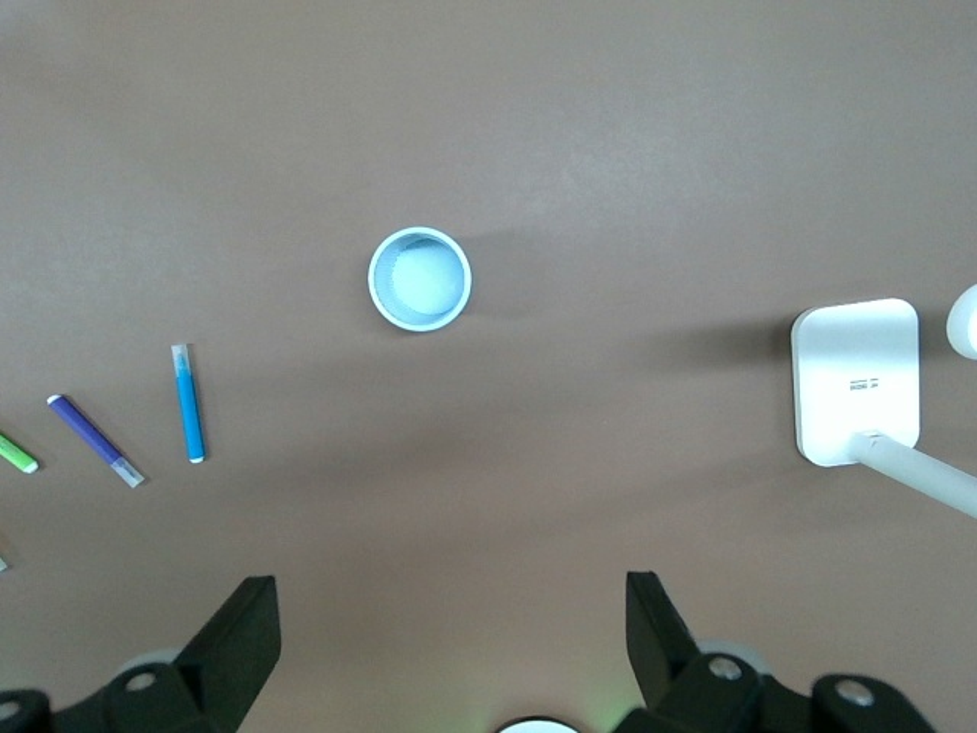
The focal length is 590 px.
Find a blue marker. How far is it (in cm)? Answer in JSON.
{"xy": [190, 402], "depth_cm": 63.4}
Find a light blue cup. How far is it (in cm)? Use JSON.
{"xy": [422, 281], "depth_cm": 60.0}
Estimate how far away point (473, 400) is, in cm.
63.3
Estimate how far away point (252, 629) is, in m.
0.132
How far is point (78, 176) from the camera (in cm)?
60.2
